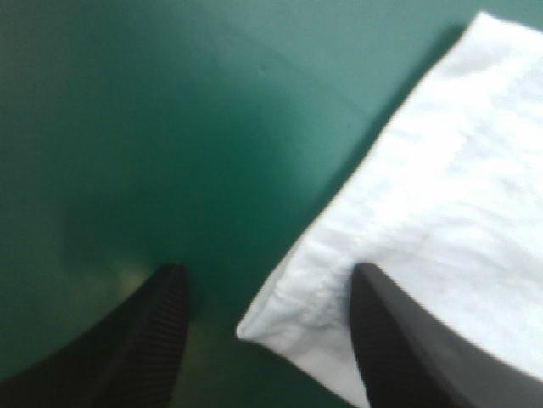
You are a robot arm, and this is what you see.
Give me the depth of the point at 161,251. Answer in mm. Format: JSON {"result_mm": 116}
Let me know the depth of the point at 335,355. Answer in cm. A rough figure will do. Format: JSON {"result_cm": 12}
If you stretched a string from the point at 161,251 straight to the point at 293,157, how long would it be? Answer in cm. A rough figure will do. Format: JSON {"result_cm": 4}
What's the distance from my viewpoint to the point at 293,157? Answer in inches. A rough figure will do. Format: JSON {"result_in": 4}
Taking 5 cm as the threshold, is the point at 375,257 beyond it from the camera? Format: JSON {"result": true}
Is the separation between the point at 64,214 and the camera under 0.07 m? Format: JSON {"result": false}
